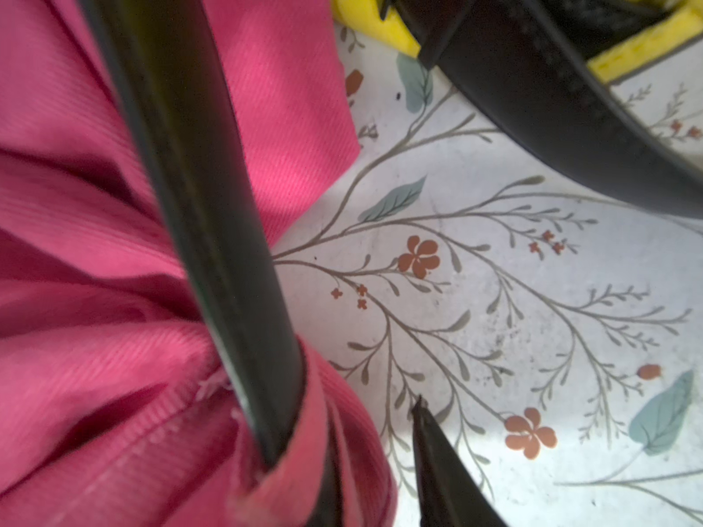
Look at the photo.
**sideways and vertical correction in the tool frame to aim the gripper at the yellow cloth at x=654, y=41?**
72 mm right, then 100 mm up.

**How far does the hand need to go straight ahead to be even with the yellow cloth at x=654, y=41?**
About 25 mm.

